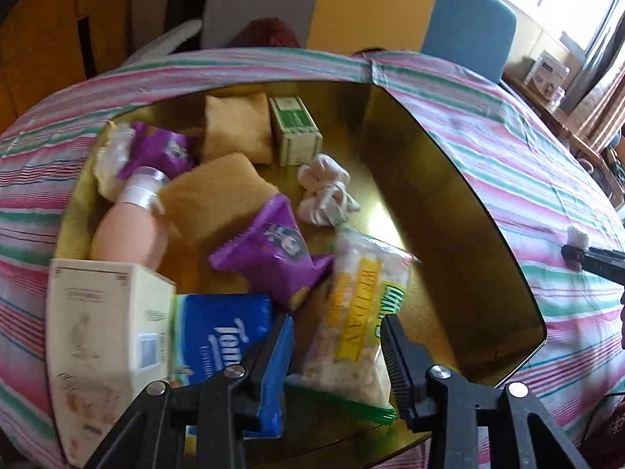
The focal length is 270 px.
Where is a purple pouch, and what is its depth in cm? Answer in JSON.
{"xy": [271, 254], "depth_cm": 12.8}
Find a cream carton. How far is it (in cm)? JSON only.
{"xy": [299, 140], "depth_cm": 19.4}
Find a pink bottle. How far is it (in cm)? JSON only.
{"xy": [132, 233], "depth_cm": 12.4}
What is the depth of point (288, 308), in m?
0.14
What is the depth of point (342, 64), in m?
0.36
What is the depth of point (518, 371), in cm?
15.8
